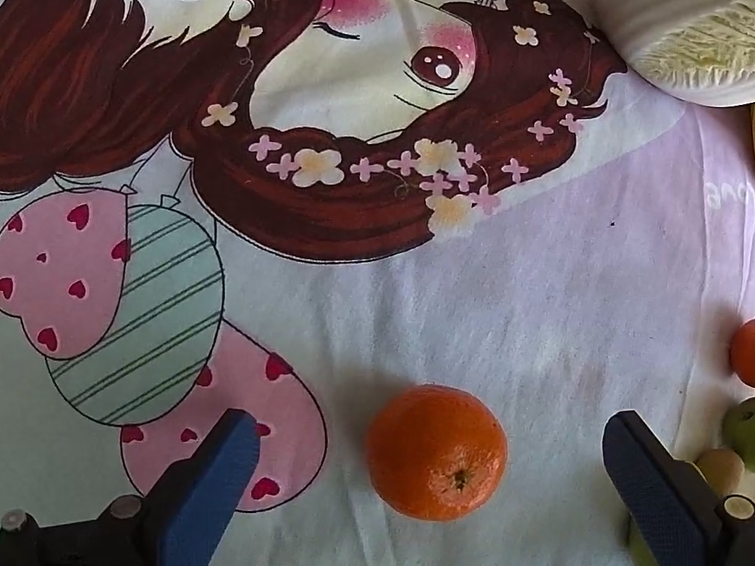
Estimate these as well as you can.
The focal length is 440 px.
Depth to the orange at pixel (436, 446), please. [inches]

4.2 inches

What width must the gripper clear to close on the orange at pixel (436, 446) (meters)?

0.039 meters

